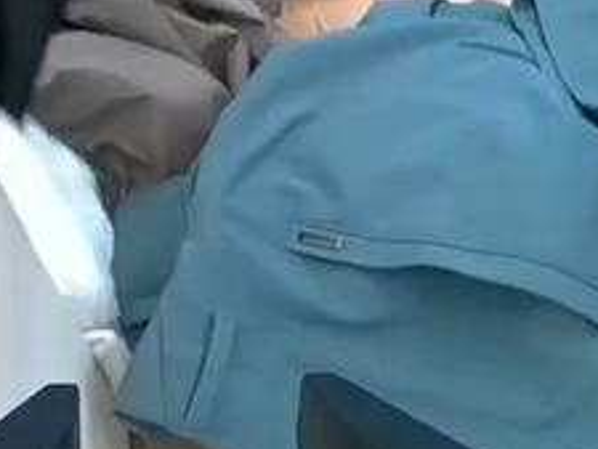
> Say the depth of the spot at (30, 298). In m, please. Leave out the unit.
0.300
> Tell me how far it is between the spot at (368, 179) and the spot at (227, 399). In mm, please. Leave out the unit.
122
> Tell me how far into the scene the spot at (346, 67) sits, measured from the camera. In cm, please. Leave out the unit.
44.6
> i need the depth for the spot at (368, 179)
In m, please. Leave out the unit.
0.408
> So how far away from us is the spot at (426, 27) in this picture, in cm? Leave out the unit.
45.8
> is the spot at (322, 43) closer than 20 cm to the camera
No
